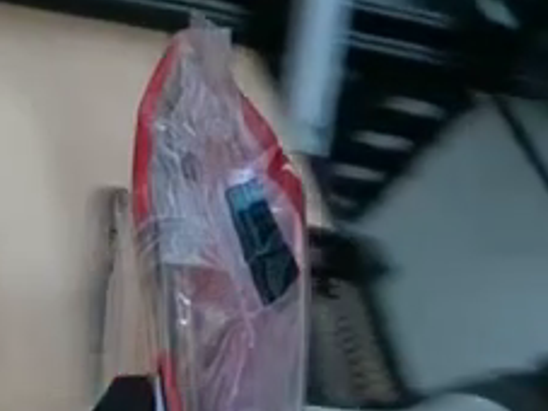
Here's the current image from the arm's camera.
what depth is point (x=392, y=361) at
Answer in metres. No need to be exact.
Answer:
~0.41 metres
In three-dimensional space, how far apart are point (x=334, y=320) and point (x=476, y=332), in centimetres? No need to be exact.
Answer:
~143 centimetres
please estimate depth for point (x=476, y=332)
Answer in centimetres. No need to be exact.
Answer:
~180 centimetres
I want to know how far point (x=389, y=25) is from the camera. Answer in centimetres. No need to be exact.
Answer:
~72 centimetres
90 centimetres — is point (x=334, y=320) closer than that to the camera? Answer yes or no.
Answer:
Yes
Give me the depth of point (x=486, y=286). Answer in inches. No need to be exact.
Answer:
~76 inches
